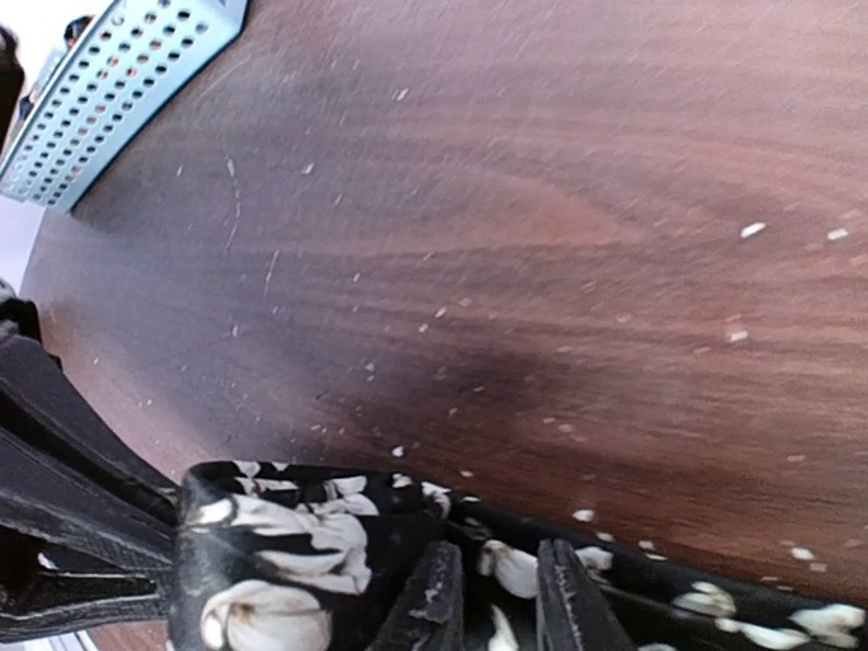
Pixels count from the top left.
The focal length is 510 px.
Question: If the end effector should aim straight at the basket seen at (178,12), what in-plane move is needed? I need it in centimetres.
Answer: Left 18.8 centimeters and up 14.4 centimeters.

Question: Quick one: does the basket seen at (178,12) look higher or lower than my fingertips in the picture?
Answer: Higher.

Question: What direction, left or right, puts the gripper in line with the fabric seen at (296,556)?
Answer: Left.

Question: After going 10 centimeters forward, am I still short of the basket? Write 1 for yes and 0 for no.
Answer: 1

